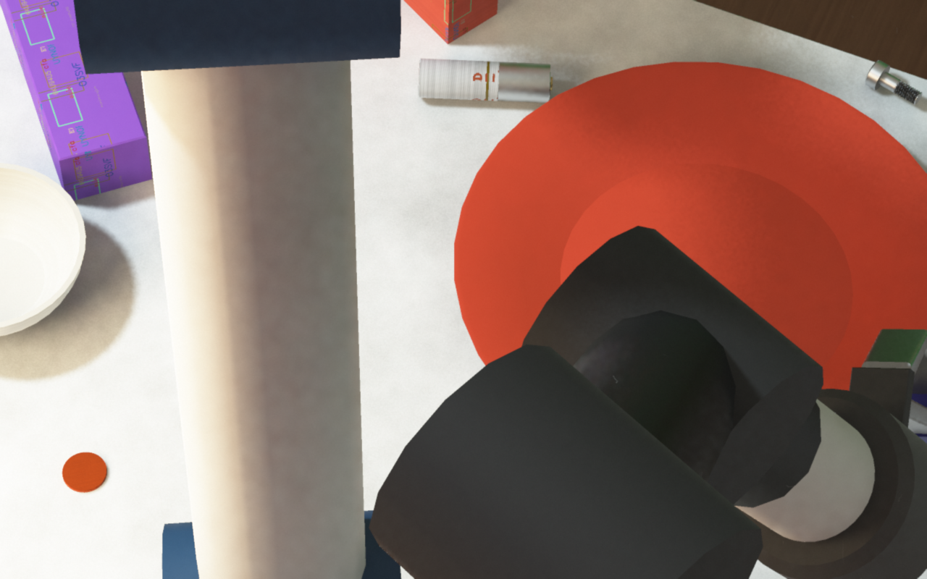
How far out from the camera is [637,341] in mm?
761

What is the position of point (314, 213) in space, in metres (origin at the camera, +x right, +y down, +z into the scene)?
(-0.049, -0.025, 0.853)

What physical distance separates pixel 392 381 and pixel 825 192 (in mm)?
252

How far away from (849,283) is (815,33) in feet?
3.579

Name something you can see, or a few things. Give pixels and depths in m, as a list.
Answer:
- coin [84, 472]: 1.253 m

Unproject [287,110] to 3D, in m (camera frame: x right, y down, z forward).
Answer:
(-0.055, -0.056, 0.812)

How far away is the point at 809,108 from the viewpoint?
53.71 inches

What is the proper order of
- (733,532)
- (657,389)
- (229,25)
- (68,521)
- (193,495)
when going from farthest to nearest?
(68,521) > (193,495) > (229,25) > (657,389) > (733,532)

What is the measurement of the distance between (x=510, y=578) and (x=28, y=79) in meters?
0.797

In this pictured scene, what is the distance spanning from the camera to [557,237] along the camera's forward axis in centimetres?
133.0

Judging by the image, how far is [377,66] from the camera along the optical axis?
139.5 centimetres

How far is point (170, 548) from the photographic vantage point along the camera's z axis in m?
1.049

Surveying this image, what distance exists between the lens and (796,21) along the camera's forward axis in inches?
93.96

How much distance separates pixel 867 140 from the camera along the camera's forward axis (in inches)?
53.27

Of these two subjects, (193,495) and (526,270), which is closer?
(193,495)

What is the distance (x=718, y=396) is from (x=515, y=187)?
1.902 ft

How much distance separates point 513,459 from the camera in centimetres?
62.6

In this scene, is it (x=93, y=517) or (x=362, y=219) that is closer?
(x=93, y=517)
